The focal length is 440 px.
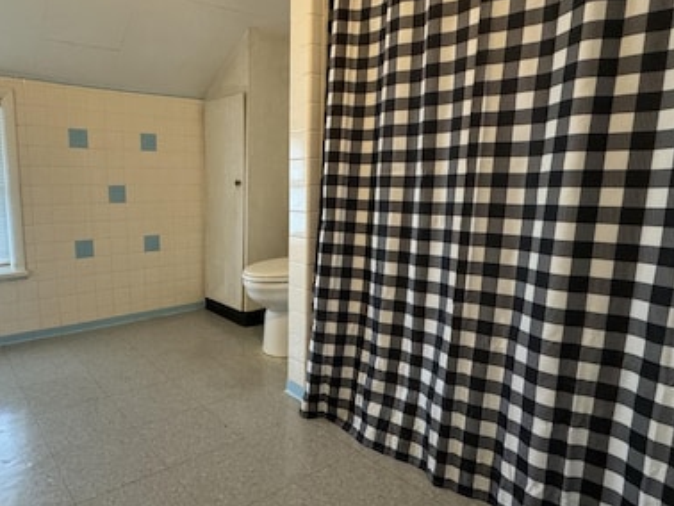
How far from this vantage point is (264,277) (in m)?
2.28

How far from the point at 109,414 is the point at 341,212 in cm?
131

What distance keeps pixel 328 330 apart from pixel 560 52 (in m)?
1.16

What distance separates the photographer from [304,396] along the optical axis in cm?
189

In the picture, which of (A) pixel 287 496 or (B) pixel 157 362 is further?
(B) pixel 157 362

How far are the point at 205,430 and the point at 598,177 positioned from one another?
1547 mm

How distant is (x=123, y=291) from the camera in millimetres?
2826

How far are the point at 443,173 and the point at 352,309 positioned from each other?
62 centimetres

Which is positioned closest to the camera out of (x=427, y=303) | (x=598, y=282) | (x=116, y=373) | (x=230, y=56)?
(x=598, y=282)

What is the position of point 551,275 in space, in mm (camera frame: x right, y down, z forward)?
(527, 59, 1272)

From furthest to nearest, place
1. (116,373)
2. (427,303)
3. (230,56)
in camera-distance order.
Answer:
(230,56)
(116,373)
(427,303)

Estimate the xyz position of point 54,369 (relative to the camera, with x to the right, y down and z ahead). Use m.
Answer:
(-1.51, 0.62, 2.08)

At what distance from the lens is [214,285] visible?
3.16 m

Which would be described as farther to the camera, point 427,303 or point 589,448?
point 427,303

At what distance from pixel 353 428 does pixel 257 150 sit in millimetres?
1802

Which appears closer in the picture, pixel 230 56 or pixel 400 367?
pixel 400 367

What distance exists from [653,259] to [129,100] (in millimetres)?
2773

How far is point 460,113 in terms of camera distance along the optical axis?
1462mm

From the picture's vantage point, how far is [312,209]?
1.84 meters

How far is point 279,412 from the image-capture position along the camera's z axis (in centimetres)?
190

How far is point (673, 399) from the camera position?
1152 millimetres

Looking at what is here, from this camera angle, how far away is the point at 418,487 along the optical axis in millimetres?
1537

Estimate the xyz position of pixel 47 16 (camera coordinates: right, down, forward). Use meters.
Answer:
(-1.49, -1.21, 2.01)
